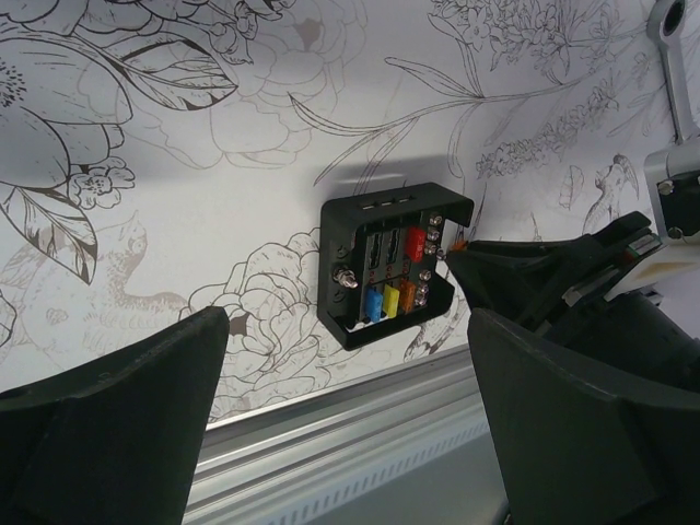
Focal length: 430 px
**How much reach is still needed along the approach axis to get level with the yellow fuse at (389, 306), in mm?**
I'd say 64 millimetres.

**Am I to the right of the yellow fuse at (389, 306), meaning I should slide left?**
No

